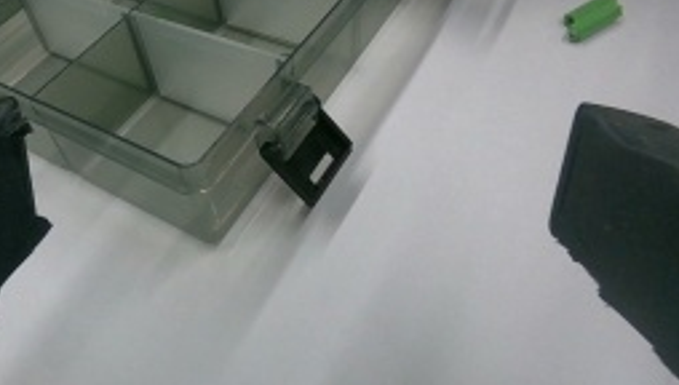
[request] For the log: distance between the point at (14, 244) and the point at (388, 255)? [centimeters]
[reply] 12.1 cm
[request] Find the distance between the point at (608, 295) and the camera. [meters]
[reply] 0.092 m
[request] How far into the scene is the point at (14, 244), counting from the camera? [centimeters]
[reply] 8.1 cm
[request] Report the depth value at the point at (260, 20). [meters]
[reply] 0.236 m
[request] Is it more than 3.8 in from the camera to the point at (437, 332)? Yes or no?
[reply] Yes
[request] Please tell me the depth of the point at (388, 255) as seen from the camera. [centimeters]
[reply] 18.4 cm
